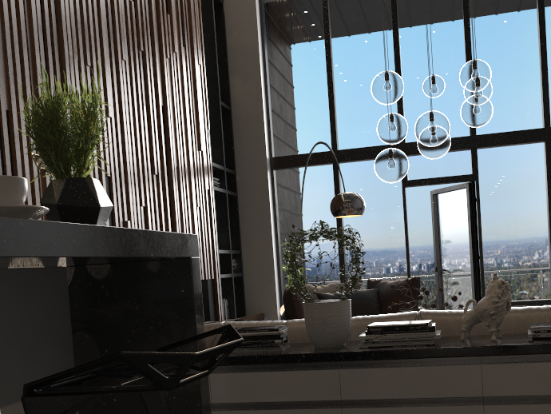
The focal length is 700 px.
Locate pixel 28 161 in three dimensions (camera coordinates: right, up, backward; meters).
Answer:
(-1.50, 0.27, -4.32)

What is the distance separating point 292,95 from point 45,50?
499 cm

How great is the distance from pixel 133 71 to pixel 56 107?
4.74m

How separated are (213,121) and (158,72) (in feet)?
7.71

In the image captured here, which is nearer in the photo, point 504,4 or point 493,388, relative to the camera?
point 493,388

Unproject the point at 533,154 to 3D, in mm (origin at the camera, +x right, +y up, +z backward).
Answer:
(3136, 623, -8614)

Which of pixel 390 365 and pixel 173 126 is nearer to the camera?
pixel 390 365

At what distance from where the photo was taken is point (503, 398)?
8.86 feet

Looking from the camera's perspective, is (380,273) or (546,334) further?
(380,273)

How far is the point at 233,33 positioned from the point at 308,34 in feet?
3.17

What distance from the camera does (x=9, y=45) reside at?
4279mm

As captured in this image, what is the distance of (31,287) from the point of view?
142 cm

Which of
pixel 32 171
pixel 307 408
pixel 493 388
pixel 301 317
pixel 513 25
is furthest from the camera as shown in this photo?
pixel 513 25

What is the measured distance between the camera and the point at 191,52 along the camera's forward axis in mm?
7495

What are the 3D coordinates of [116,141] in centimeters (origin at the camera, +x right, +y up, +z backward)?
(-124, 50, -558)

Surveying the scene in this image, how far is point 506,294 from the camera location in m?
2.89

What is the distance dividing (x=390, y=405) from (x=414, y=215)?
23672mm

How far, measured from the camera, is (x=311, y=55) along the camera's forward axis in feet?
30.7

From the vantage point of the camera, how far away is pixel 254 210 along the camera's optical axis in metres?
9.12

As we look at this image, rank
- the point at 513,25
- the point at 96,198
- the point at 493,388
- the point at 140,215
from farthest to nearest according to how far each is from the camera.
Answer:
the point at 513,25 → the point at 140,215 → the point at 493,388 → the point at 96,198

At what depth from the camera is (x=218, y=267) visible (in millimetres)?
7626

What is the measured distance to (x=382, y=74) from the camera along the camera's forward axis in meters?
5.19

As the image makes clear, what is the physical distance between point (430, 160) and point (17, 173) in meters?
5.85
